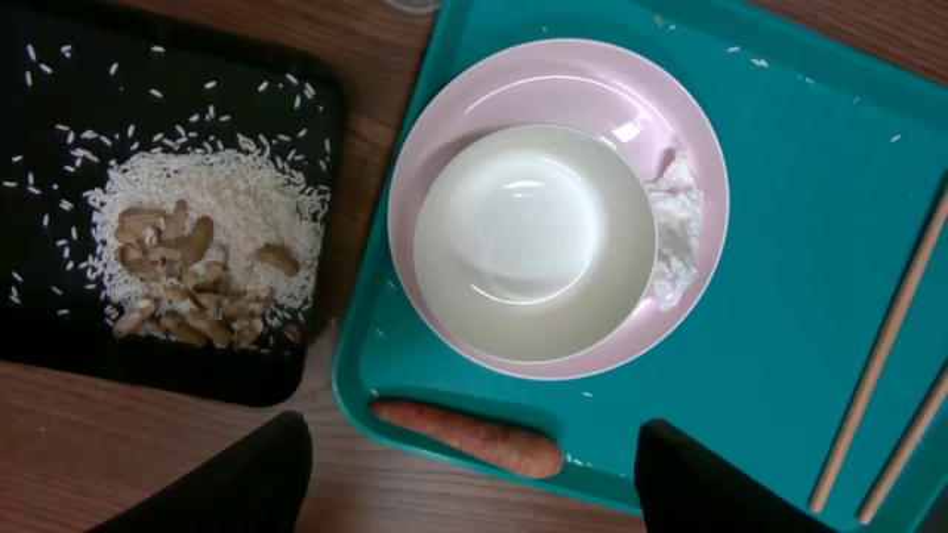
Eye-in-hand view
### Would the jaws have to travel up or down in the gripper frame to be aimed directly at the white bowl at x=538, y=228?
down

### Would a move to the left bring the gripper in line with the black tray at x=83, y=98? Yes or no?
yes

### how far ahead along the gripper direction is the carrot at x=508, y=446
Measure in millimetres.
145 mm

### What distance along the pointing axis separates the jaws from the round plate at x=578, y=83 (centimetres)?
20.2 cm

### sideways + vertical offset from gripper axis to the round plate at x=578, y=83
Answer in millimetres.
right: 55 mm / up: 48 mm

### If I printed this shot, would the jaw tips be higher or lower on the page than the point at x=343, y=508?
higher

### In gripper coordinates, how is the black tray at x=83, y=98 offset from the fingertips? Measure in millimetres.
left: 211 mm / up: 41 mm / forward: 199 mm

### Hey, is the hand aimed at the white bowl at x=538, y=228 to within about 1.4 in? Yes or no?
no

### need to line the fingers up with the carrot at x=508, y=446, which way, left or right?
right

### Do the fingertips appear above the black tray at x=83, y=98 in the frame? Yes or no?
no

